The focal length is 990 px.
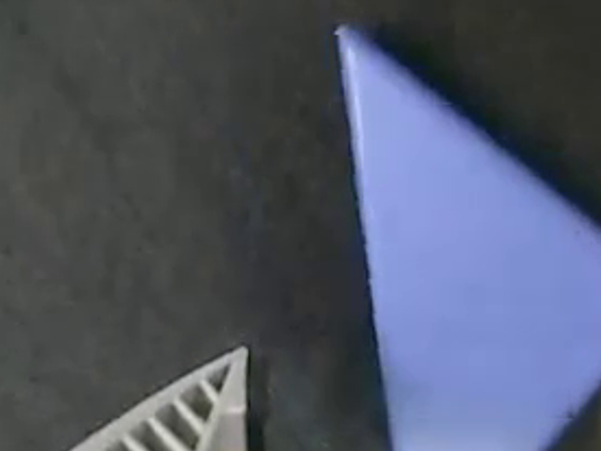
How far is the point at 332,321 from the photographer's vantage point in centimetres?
12.3

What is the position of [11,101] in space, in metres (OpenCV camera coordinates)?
(-0.038, -0.016, 0.132)

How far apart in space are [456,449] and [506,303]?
0.063 feet

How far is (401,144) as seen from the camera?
116mm

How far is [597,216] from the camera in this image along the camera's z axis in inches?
4.44

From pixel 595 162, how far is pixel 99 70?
0.205 feet

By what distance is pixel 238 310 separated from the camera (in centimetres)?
12.6

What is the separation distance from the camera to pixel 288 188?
0.122 meters

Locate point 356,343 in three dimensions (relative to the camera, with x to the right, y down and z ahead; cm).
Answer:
(0.7, 1.5, 12.3)

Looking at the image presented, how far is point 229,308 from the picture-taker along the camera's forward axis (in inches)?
4.98

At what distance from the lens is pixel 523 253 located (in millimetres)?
114

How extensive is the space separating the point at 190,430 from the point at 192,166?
0.034 metres

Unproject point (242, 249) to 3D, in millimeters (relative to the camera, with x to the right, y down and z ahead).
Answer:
(-7, 3, 125)

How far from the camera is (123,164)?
0.128m

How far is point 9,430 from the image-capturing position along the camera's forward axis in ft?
0.457

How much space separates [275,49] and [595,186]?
0.134 feet

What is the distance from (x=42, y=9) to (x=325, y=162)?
0.043 meters
